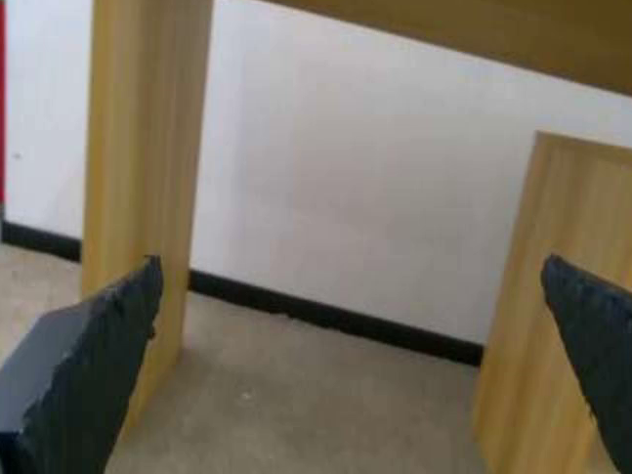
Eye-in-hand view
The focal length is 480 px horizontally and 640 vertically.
What depth does the camera see point (147, 165) at, in centimetres? Reply in plain English.
Answer: Point (147, 165) lies at roughly 69.6 centimeters from the camera.
Please compare point (165, 234) and point (30, 354) and say which is nearer to the camera. Reply in plain English.
Answer: Weighing point (165, 234) against point (30, 354) for camera distance, the nearer is point (30, 354).
What distance separates point (271, 122) from point (548, 350), in centimetres? Reply in plain English.
Answer: The distance separating point (271, 122) and point (548, 350) is roughly 74.6 centimeters.
Say how far point (224, 415) is from point (30, 354). Answer in centimetres. Reply in plain English.
Answer: The segment joining point (224, 415) and point (30, 354) has a length of 82.4 centimeters.
Next, the distance between point (147, 165) and point (156, 201). Answer in centimetres. Reply in plain English.
Answer: Between point (147, 165) and point (156, 201), the distance is 7.2 centimeters.
Depth of point (271, 122) from the viewer, in centimetres? Reply in plain English.
Answer: From where the picture was taken, point (271, 122) is about 119.7 centimeters away.
What depth would a depth sensor at the camera report for point (224, 415), in centimetres? Reply in plain English.
Answer: The depth of point (224, 415) is 86.7 centimeters.
